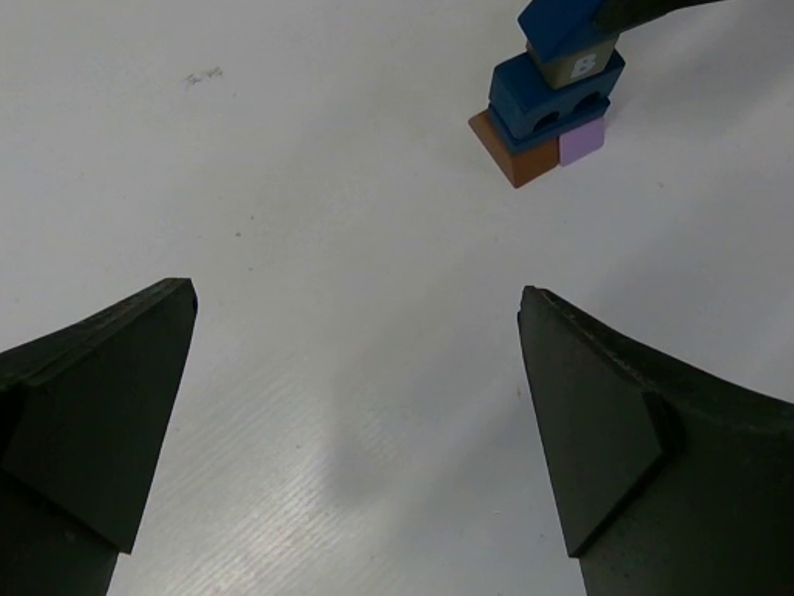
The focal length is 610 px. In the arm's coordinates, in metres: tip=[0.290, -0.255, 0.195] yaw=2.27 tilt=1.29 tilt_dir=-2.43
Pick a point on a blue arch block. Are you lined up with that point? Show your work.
Blue arch block: at (525, 102)
Going straight down, the gripper lands at: (384, 402)
Error right in the picture ≈ 0.071 m
Error up in the picture ≈ 0.131 m
Picture right, in the arm's axes = (cos(yaw), sin(yaw)) = (cos(2.27), sin(2.27)) = (-0.644, 0.765)
Picture up, in the arm's axes = (-sin(yaw), cos(yaw)) = (-0.765, -0.644)
Move = error right × picture right + error up × picture up = 0.071 × (-0.644, 0.765) + 0.131 × (-0.765, -0.644) = (-0.146, -0.030) m
New position = tip + move = (0.290, -0.255) + (-0.146, -0.030) = (0.144, -0.285) m
Distance to move = √((-0.146)² + (-0.030)²) = 0.149 m
Lined up (within 0.02 m)? 0.149 ≥ 0.02, so no
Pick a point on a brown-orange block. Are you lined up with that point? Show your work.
Brown-orange block: at (522, 167)
Going straight down, the gripper lands at: (384, 402)
Error right in the picture ≈ 0.078 m
Error up in the picture ≈ 0.125 m
Picture right, in the arm's axes = (cos(yaw), sin(yaw)) = (cos(2.27), sin(2.27)) = (-0.644, 0.765)
Picture up, in the arm's axes = (-sin(yaw), cos(yaw)) = (-0.765, -0.644)
Move = error right × picture right + error up × picture up = 0.078 × (-0.644, 0.765) + 0.125 × (-0.765, -0.644) = (-0.146, -0.021) m
New position = tip + move = (0.290, -0.255) + (-0.146, -0.021) = (0.144, -0.276) m
Distance to move = √((-0.146)² + (-0.021)²) = 0.148 m
Lined up (within 0.02 m)? 0.148 ≥ 0.02, so no
